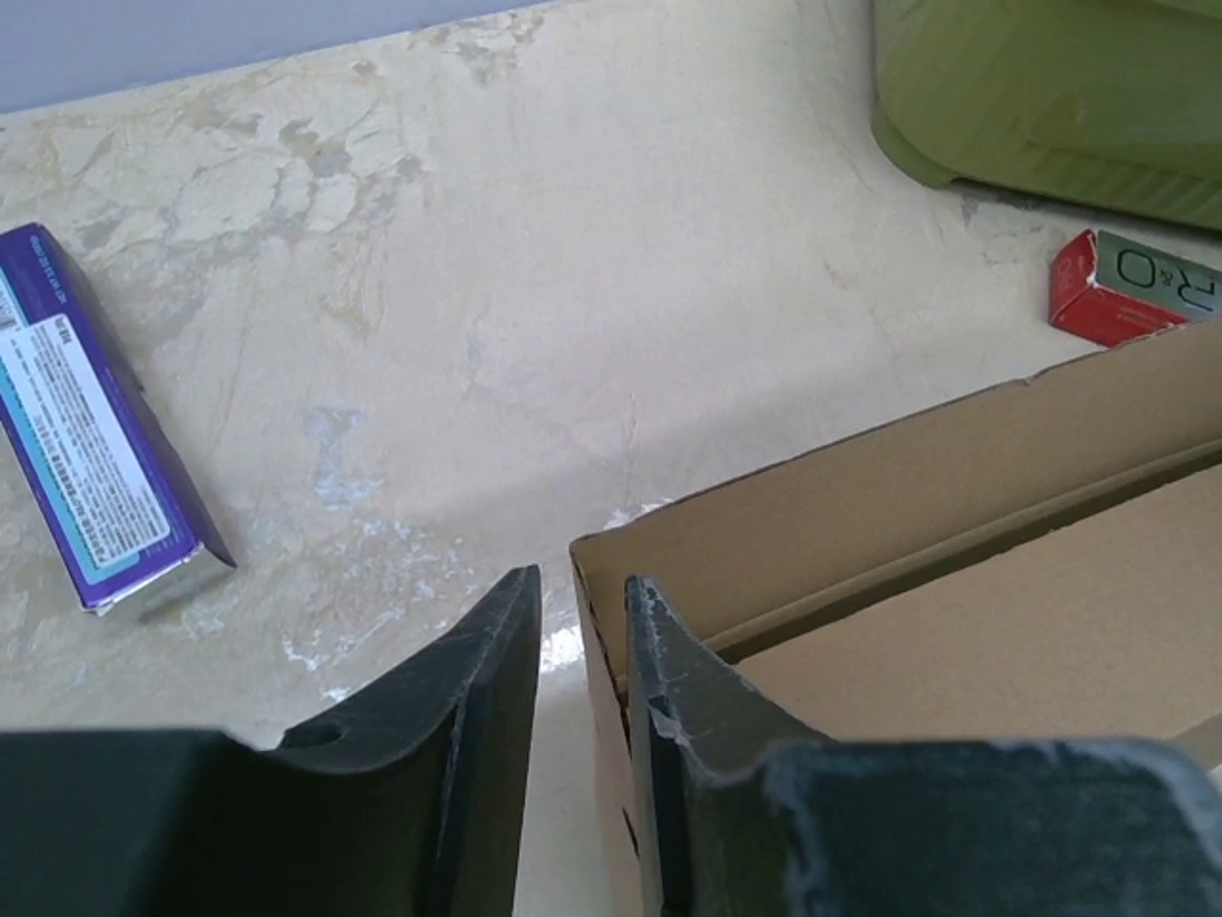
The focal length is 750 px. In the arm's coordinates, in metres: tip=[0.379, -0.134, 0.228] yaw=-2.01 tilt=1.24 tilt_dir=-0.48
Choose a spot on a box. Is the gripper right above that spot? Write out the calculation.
Box: at (138, 539)
Where the gripper would land: (548, 697)
Error right in the image ≈ -0.172 m
Error up in the image ≈ 0.056 m
Image right, in the arm's axes = (cos(yaw), sin(yaw)) = (cos(-2.01), sin(-2.01)) = (-0.425, -0.905)
Image up, in the arm's axes = (-sin(yaw), cos(yaw)) = (0.905, -0.425)
Move = error right × image right + error up × image up = -0.172 × (-0.425, -0.905) + 0.056 × (0.905, -0.425) = (0.124, 0.132) m
Goal = tip + move = (0.379, -0.134) + (0.124, 0.132) = (0.503, -0.002) m
Length of the move = √(0.124² + 0.132²) = 0.181 m
Lined up (within 0.02 m)? 0.181 ≥ 0.02, so no
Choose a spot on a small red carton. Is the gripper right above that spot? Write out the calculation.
Small red carton: at (1121, 291)
Where the gripper would land: (548, 697)
Error right in the image ≈ 0.323 m
Error up in the image ≈ 0.222 m
Image right, in the arm's axes = (cos(yaw), sin(yaw)) = (cos(-2.01), sin(-2.01)) = (-0.425, -0.905)
Image up, in the arm's axes = (-sin(yaw), cos(yaw)) = (0.905, -0.425)
Move = error right × image right + error up × image up = 0.323 × (-0.425, -0.905) + 0.222 × (0.905, -0.425) = (0.064, -0.387) m
Goal = tip + move = (0.379, -0.134) + (0.064, -0.387) = (0.443, -0.521) m
Length of the move = √(0.064² + (-0.387)²) = 0.392 m
Lined up (within 0.02 m)? 0.392 ≥ 0.02, so no
